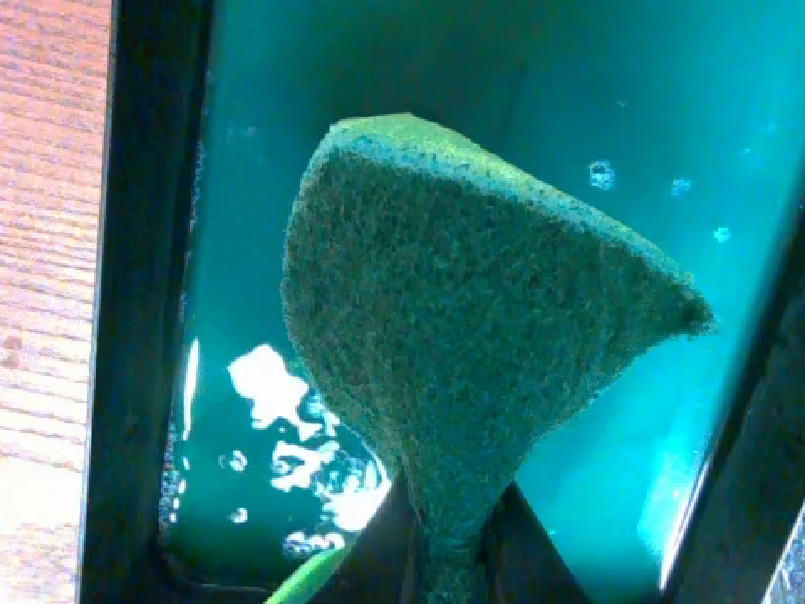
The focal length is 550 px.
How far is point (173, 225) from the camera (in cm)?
13.9
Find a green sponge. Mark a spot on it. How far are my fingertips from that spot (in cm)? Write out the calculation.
Where the fingertips would meet: at (448, 495), depth ≈ 9.5 cm
Green sponge: at (477, 299), depth ≈ 7.4 cm
Forward = object depth - fingertip depth = 7.4 - 9.5 = -2.1 cm
Right of the fingertips ≈ 0.4 cm
Down from the fingertips ≈ -3.4 cm
Total distance = √(forward² + right² + down²) = √((-2.1)² + 0.4² + (-3.4)²) = 4.0 cm
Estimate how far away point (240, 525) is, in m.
0.173
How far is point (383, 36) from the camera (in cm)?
14.1
